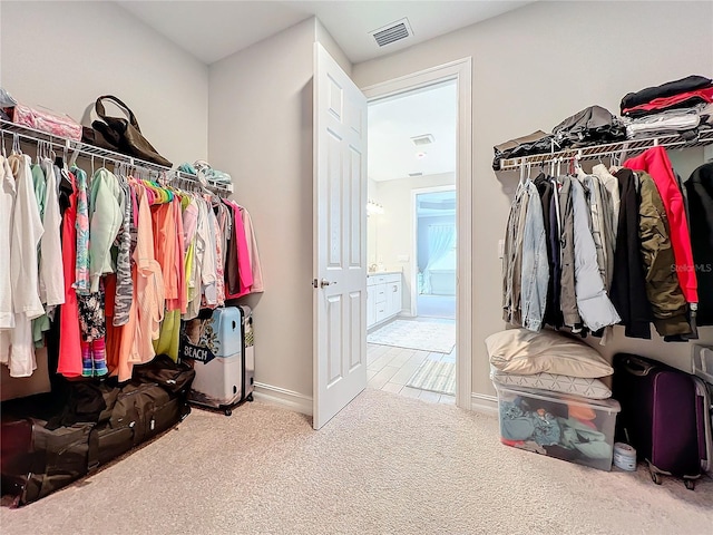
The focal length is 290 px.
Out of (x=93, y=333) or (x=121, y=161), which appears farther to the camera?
(x=121, y=161)

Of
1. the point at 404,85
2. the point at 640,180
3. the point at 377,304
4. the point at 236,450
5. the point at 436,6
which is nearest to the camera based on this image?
the point at 640,180

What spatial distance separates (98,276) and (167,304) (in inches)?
14.9

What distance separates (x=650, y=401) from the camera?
135cm

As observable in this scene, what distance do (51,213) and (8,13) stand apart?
3.66 ft

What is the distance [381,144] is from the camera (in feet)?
12.9

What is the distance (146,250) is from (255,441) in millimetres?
1206

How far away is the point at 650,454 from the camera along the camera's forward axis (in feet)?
4.44

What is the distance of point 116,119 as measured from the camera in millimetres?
1605

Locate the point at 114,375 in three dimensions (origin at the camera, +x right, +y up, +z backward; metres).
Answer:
(-1.32, -0.59, -1.58)

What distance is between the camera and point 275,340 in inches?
83.4

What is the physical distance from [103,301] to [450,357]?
2.97m

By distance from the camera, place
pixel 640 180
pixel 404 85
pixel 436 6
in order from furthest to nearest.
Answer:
pixel 404 85
pixel 436 6
pixel 640 180

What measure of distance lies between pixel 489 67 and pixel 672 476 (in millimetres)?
2457

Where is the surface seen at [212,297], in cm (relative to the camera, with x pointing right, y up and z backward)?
(-92, -19, -184)

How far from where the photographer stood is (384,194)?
5.65m

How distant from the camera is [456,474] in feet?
4.55

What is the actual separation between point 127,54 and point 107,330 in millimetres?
1795

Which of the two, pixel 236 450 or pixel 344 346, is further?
pixel 344 346

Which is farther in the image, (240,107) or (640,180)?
(240,107)

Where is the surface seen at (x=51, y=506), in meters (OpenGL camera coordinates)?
(-1.25, -0.98, -1.18)

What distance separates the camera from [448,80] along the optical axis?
208 cm

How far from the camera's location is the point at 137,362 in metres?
1.48
